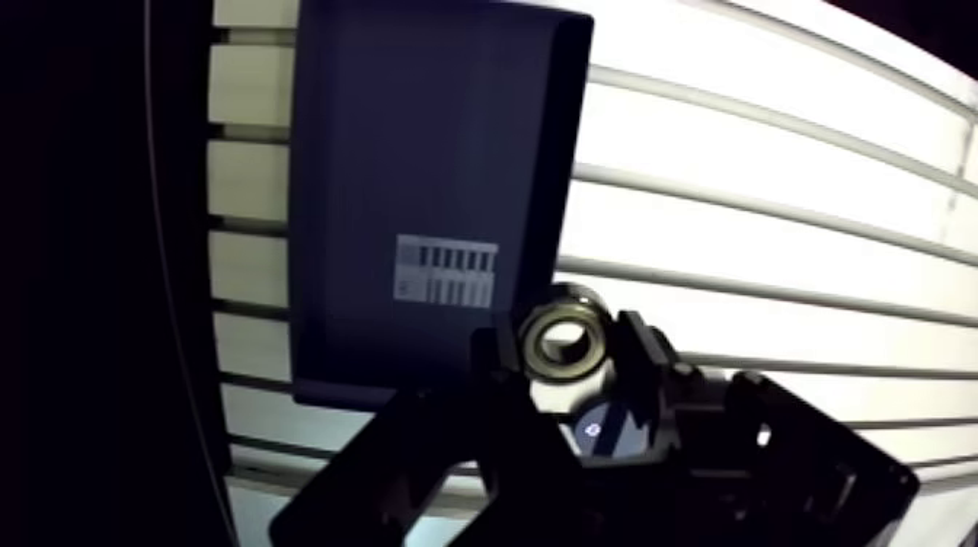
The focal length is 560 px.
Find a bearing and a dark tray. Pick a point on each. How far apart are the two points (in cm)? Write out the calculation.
Bearing: at (565, 335), depth: about 18.3 cm
Dark tray: at (421, 159), depth: about 26.1 cm
Difference in the image plane: about 9.3 cm
Depth difference = 26.1 - 18.3 = 7.8 cm
Distance = sqrt(difference in the image plane^2 + depth difference^2) = sqrt(9.3^2 + 7.8^2) = 12.1 cm
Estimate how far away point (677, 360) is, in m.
0.143
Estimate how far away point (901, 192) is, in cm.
27.3
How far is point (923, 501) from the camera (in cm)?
38.2
